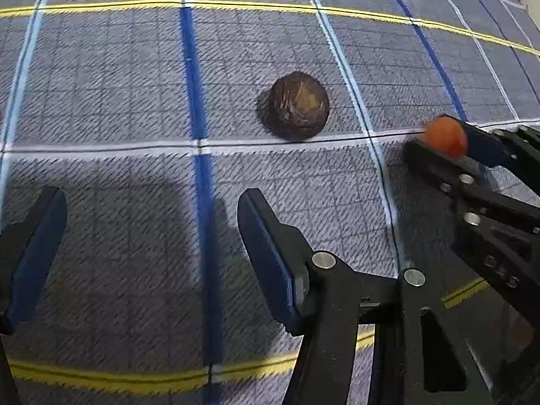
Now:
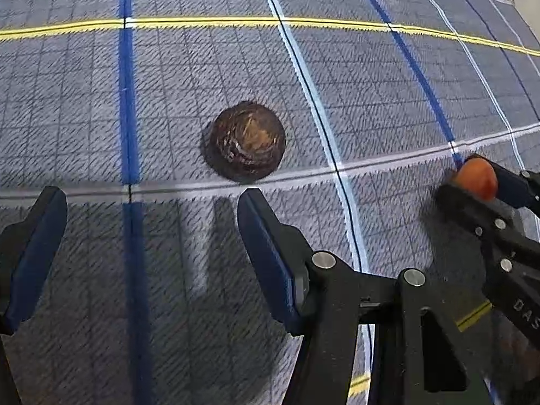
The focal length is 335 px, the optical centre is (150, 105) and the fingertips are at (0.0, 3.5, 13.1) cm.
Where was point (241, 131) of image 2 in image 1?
[294, 95]
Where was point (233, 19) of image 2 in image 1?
[277, 5]
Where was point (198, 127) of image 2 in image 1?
[254, 93]
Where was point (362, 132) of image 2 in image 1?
[390, 107]
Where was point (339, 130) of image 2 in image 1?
[370, 104]
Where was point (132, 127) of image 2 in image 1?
[197, 91]
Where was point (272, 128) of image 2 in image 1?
[319, 95]
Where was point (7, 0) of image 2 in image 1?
out of view
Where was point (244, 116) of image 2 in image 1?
[296, 84]
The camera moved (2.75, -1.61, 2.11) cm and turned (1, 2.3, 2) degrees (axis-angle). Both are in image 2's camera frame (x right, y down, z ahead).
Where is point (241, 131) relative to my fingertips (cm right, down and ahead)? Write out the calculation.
Same point in image 1: (294, 95)
Lens distortion: too large to triangulate
Estimated depth ≈ 13.7 cm
Right of the camera = (x - centre x) · depth / focal length = (241 - 150) · 13.7 / 335 = 3.7 cm
Down from the camera = (y - centre y) · depth / focal length = (131 - 105) · 13.7 / 335 = 1.1 cm
Offset = (right, down, depth) - fingertips = (3.7, 1.1, 13.7) - (0.0, 3.5, 13.1) = (3.7, -2.4, 0.6) cm
Would closing now pinch that exact spot? no
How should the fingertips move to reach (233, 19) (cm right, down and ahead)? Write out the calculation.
Same point in image 1: (277, 5)
Lens distortion: too large to triangulate
Estimated depth ≈ 20.8 cm
Right of the camera ≈ 5.4 cm
Down from the camera ≈ -5.6 cm
Offset = (right, down, depth) - fingertips = (5.4, -5.6, 20.8) - (0.0, 3.5, 13.1) = (5.4, -9.1, 7.7) cm
Would closing now pinch that exact spot? no
